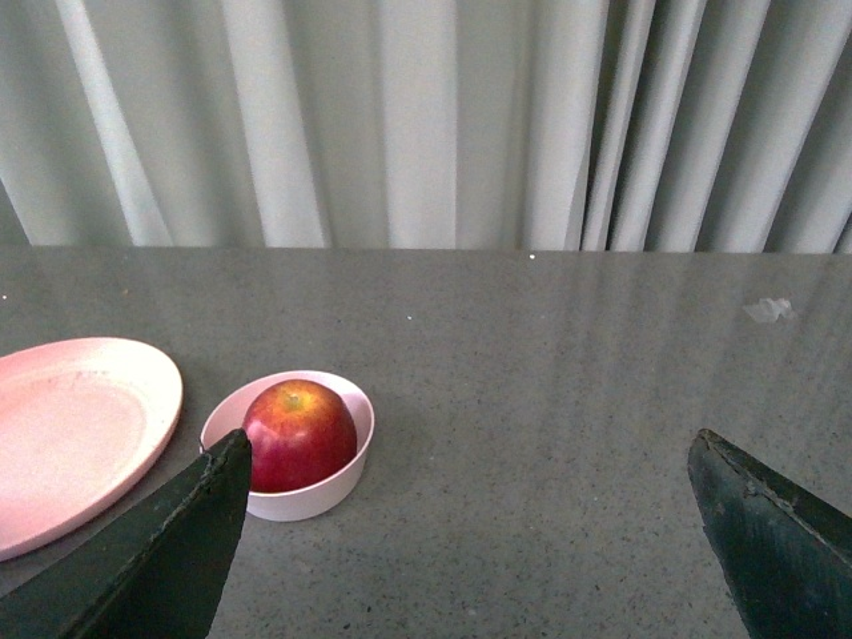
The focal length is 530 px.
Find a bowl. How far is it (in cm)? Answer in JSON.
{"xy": [349, 466], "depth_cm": 34.9}
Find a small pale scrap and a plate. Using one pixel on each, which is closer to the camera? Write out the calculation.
Small pale scrap: at (768, 310), depth: about 58.8 cm
Plate: at (73, 431), depth: about 42.3 cm
Compare the depths: 42.3 < 58.8
Closer to the camera: plate
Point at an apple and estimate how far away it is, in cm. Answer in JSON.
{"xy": [300, 434], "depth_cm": 33.5}
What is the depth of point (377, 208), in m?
0.698
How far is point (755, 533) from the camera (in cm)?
8.2
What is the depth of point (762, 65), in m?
0.578
